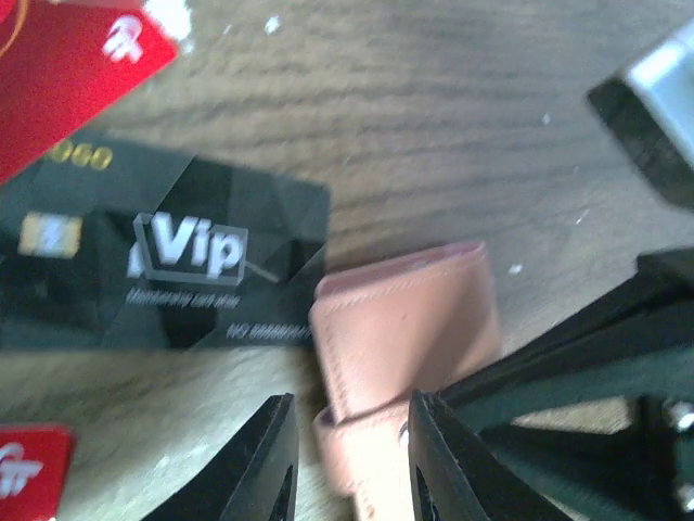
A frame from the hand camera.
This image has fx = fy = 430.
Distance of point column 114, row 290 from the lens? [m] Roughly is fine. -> 0.11 meters
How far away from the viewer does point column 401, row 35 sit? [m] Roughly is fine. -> 0.16 meters
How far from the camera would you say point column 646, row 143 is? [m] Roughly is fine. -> 0.10 meters
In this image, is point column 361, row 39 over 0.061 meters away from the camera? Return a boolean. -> True
